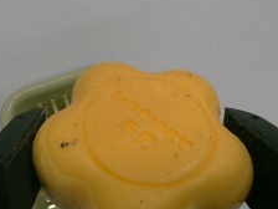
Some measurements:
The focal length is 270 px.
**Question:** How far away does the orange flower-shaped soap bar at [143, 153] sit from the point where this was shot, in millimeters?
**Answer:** Roughly 68 millimeters from the viewpoint.

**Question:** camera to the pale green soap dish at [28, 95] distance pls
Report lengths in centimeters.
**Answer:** It's about 16.0 centimeters away.

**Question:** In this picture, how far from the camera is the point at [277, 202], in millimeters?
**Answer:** Depth: 75 millimeters.

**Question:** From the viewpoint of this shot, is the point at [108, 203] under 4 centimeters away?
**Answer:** no

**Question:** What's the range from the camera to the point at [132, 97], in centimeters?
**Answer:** I'd estimate 7.7 centimeters.

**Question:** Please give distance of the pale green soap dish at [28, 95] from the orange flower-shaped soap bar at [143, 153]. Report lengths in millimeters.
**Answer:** Estimated: 117 millimeters.

